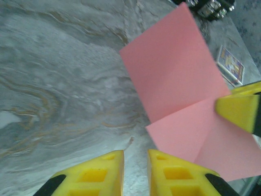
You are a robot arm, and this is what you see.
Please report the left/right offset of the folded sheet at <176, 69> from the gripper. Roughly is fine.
2 in to the right

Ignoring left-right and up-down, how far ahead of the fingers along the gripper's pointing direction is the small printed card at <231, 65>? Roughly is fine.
12 in

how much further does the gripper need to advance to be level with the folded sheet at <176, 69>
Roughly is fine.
4 in

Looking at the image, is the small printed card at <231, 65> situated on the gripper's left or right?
Right

